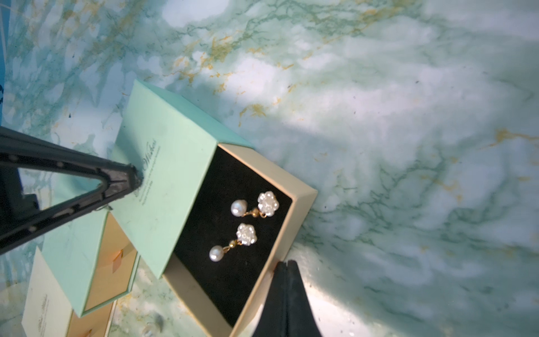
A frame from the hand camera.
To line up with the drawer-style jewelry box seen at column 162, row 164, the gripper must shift left.
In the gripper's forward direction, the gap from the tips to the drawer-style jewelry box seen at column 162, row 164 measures 0.042 metres.
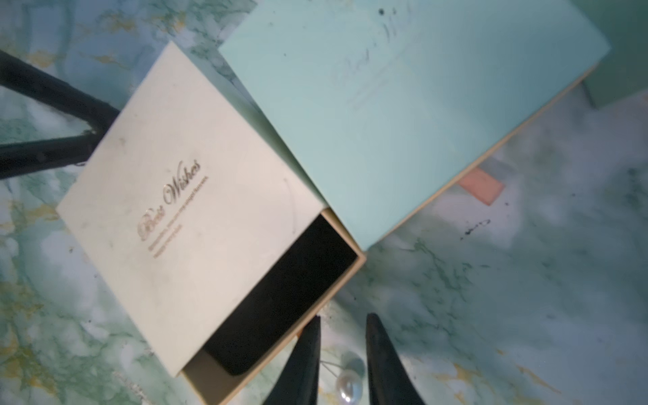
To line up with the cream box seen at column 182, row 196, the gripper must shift left.
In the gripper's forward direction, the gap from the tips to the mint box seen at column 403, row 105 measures 0.020 metres.
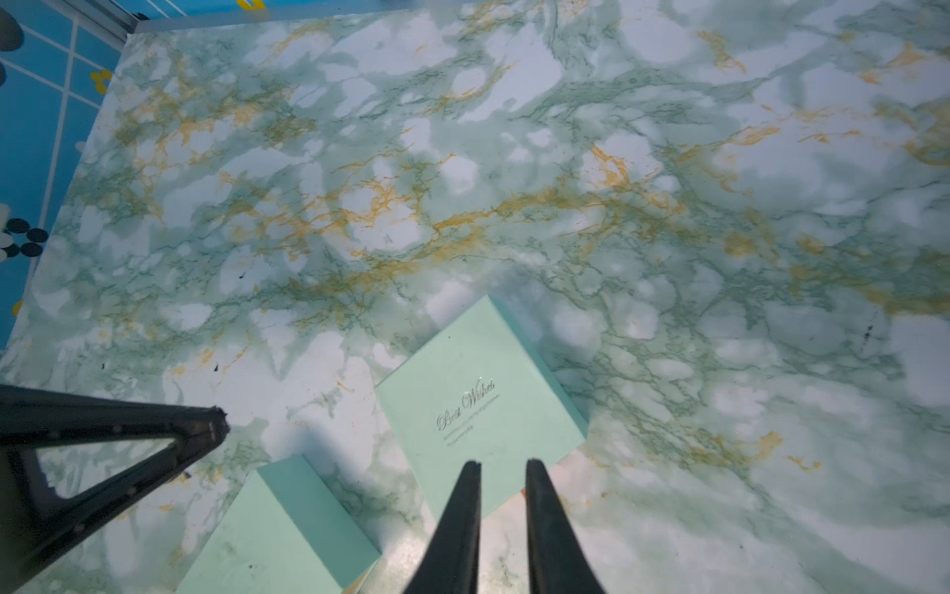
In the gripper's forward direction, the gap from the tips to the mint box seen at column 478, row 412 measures 0.072 metres.
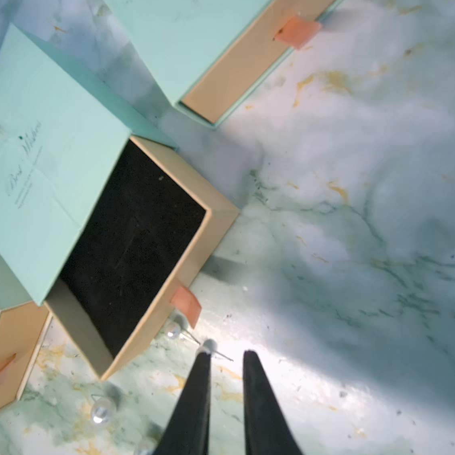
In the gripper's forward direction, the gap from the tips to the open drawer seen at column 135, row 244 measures 0.039 metres.
